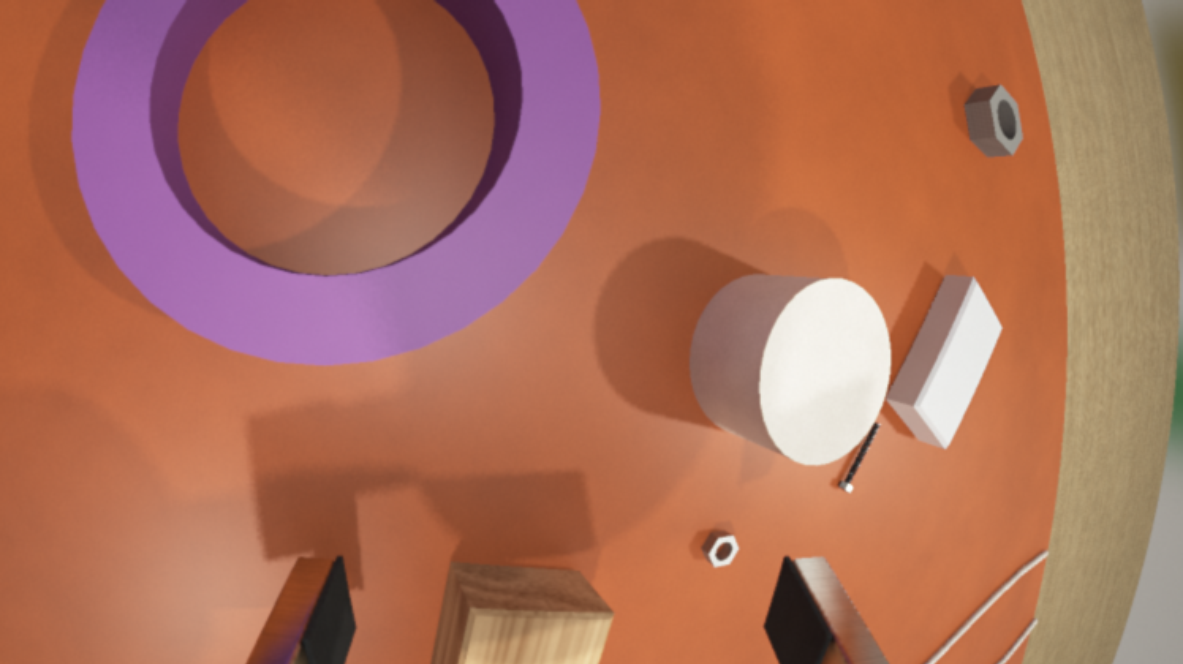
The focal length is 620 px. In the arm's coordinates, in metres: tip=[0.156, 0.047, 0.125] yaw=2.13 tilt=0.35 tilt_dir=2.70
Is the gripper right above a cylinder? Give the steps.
Cylinder: pixel (791, 364)
Where the gripper would land: (531, 553)
Offset right in the image ≈ 0.056 m
Offset up in the image ≈ 0.055 m
Image right, in the arm's axes = (cos(yaw), sin(yaw)) = (cos(2.13), sin(2.13)) = (-0.531, 0.848)
Image up, in the arm's axes = (-sin(yaw), cos(yaw)) = (-0.848, -0.531)
Move = offset right × image right + offset up × image up = 0.056 × (-0.531, 0.848) + 0.055 × (-0.848, -0.531) = (-0.076, 0.018) m
New position = tip + move = (0.156, 0.047) + (-0.076, 0.018) = (0.080, 0.065) m
Distance to move = √((-0.076)² + 0.018²) = 0.078 m
Lined up (within 0.02 m)? 0.078 ≥ 0.02, so no
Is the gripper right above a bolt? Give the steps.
Bolt: pixel (859, 459)
Where the gripper would land: (531, 553)
Offset right in the image ≈ 0.118 m
Offset up in the image ≈ 0.016 m
Image right, in the arm's axes = (cos(yaw), sin(yaw)) = (cos(2.13), sin(2.13)) = (-0.531, 0.848)
Image up, in the arm's axes = (-sin(yaw), cos(yaw)) = (-0.848, -0.531)
Move = offset right × image right + offset up × image up = 0.118 × (-0.531, 0.848) + 0.016 × (-0.848, -0.531) = (-0.076, 0.092) m
New position = tip + move = (0.156, 0.047) + (-0.076, 0.092) = (0.080, 0.139) m
Distance to move = √((-0.076)² + 0.092²) = 0.119 m
Lined up (within 0.02 m)? 0.119 ≥ 0.02, so no
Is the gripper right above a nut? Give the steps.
Nut: pixel (725, 552)
Where the gripper would land: (531, 553)
Offset right in the image ≈ 0.063 m
Offset up in the image ≈ -0.009 m
Image right, in the arm's axes = (cos(yaw), sin(yaw)) = (cos(2.13), sin(2.13)) = (-0.531, 0.848)
Image up, in the arm's axes = (-sin(yaw), cos(yaw)) = (-0.848, -0.531)
Move = offset right × image right + offset up × image up = 0.063 × (-0.531, 0.848) + (-0.009) × (-0.848, -0.531) = (-0.026, 0.058) m
New position = tip + move = (0.156, 0.047) + (-0.026, 0.058) = (0.130, 0.105) m
Distance to move = √((-0.026)² + 0.058²) = 0.064 m
Lined up (within 0.02 m)? 0.064 ≥ 0.02, so no
